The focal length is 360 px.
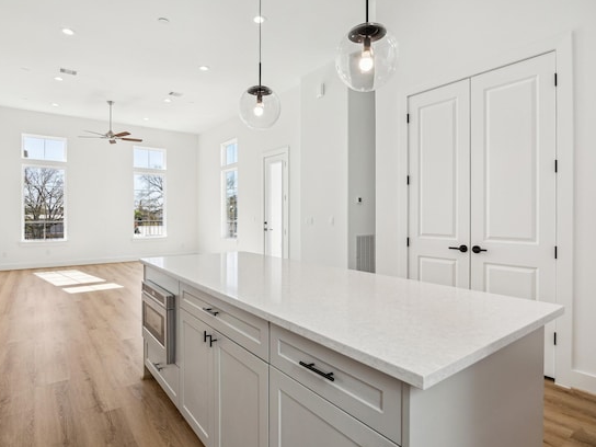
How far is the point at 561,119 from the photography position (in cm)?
258

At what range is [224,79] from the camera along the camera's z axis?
5884 mm

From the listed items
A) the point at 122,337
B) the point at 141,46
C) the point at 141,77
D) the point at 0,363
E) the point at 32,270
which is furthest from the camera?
the point at 32,270

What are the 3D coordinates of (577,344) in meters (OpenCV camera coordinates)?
(1.92, 0.83, 2.58)

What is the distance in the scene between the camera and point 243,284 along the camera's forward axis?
1725 millimetres

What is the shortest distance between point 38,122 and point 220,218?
4.47 meters

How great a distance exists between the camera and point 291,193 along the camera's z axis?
638 cm

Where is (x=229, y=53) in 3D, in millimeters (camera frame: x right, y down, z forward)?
(-948, -2346, 4916)

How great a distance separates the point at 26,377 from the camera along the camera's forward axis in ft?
8.69

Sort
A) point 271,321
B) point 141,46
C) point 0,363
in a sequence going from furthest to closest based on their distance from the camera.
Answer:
point 141,46 → point 0,363 → point 271,321

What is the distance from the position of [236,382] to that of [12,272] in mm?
7896

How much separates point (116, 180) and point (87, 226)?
130 centimetres

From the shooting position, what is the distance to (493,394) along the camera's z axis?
1.13 m

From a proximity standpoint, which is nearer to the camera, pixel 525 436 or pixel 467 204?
pixel 525 436

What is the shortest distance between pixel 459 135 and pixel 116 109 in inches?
273

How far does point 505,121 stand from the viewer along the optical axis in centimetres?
287

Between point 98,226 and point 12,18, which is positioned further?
point 98,226

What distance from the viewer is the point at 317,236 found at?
547 cm

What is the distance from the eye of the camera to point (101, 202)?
8.43 meters

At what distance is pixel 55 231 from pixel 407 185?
26.0ft

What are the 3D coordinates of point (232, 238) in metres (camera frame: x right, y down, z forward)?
(-1.56, 0.35, 8.53)

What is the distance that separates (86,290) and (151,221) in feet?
13.0

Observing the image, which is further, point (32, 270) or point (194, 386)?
point (32, 270)
